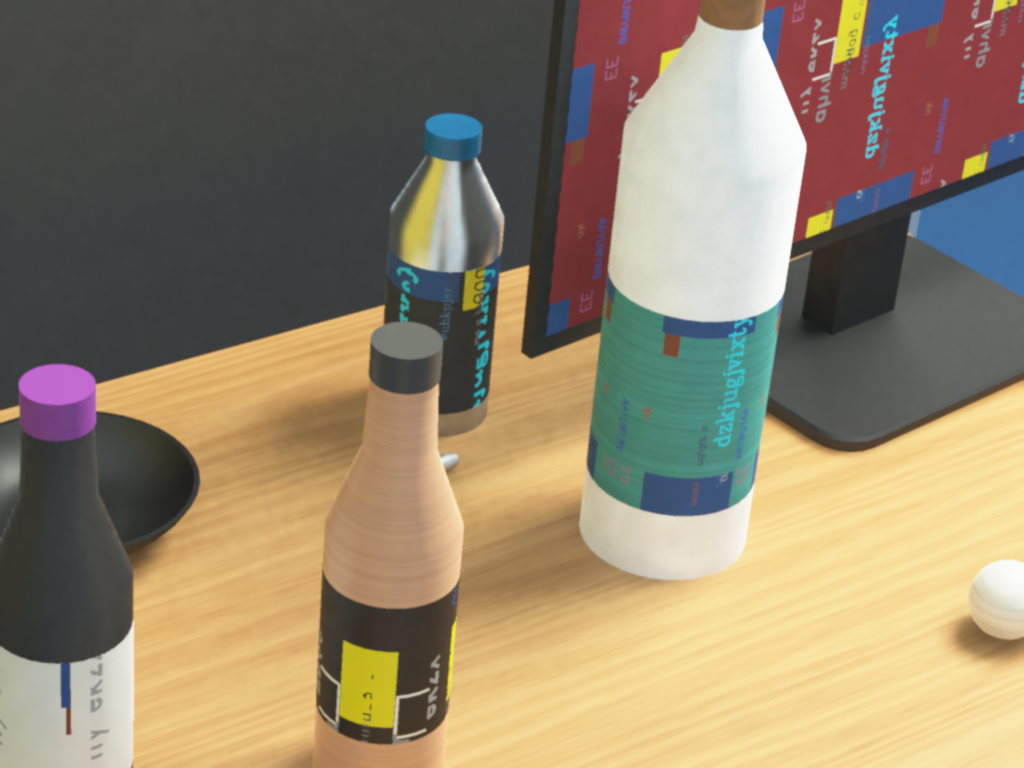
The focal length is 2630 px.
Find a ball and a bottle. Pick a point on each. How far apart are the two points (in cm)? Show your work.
Ball: at (999, 599), depth ~ 130.9 cm
Bottle: at (63, 592), depth ~ 105.9 cm
Offset across the image ~ 42.4 cm
Depth offset = 130.9 - 105.9 = 25.0 cm
Straight-line distance = sqrt(offset across the image**2 + depth offset**2) = sqrt(42.4**2 + 25.0**2) = 49.2 cm
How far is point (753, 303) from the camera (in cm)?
127.4
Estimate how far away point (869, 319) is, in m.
1.576
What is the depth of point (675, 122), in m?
1.234
